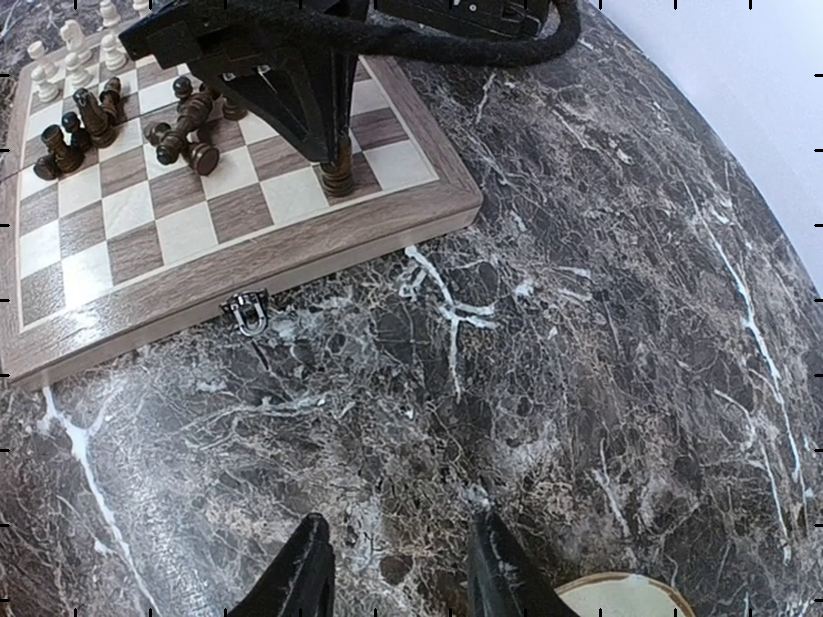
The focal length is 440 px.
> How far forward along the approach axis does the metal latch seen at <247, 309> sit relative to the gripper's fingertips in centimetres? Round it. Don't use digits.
Thirteen centimetres.
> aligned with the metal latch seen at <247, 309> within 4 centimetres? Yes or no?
No.
